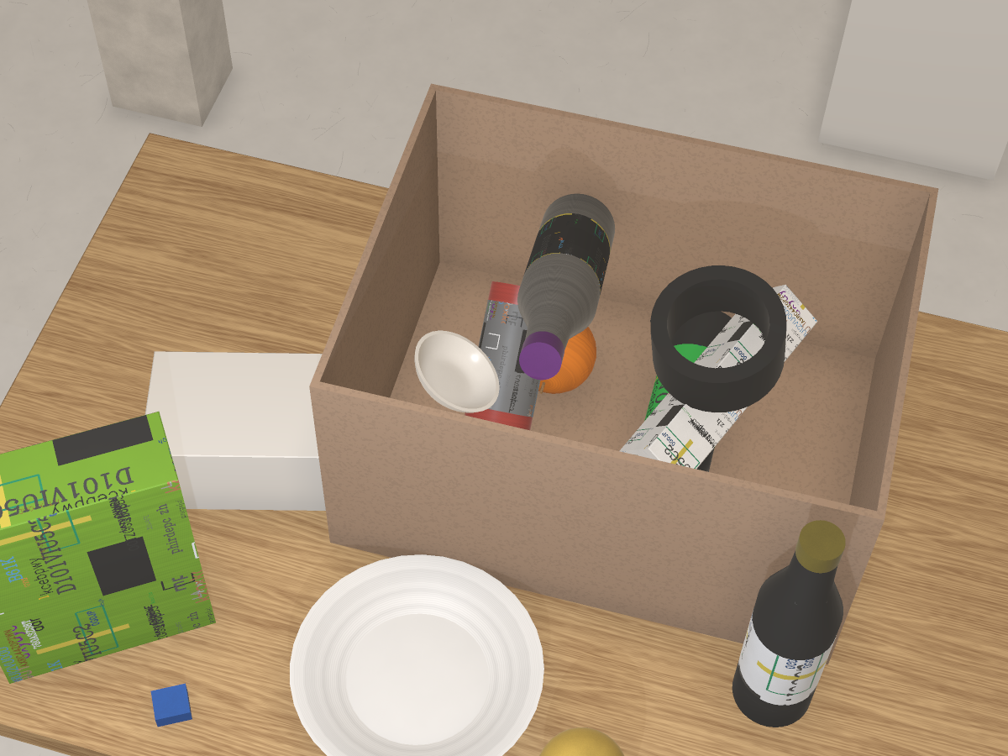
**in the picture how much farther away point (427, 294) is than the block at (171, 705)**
0.23 m

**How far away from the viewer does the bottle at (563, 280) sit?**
1.28 m

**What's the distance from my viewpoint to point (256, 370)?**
1.38 m

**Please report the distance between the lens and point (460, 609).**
1.35 m

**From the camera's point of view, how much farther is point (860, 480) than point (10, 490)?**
0.19 m

